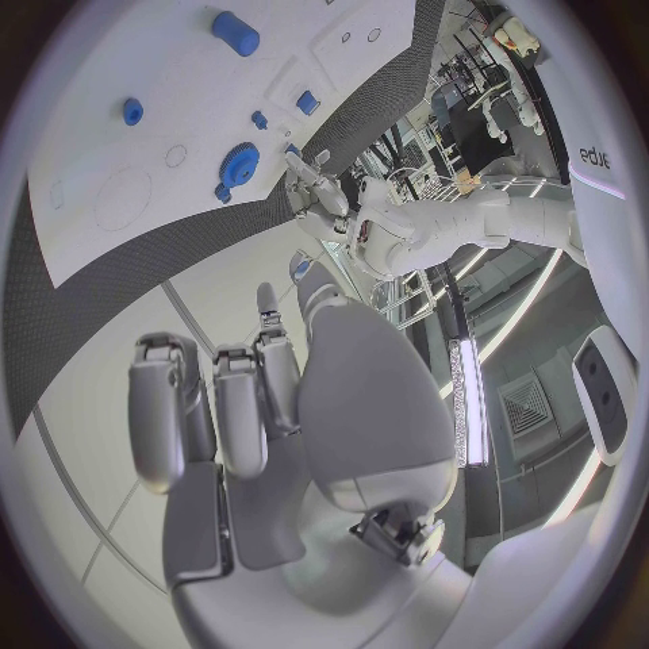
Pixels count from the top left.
Ranking the spot at pixel (463, 354) and the spot at pixel (173, 295) by distance from the camera, which comes out farther? -> spot at pixel (173, 295)
Of the two, the spot at pixel (287, 142) and the spot at pixel (184, 208), which is closest to the camera? -> spot at pixel (184, 208)
Is the spot at pixel (162, 268) farther from the camera than the spot at pixel (461, 383), or is it the other way around? -> spot at pixel (461, 383)
Quick one: depth of the spot at pixel (194, 315), in m? -> 0.72
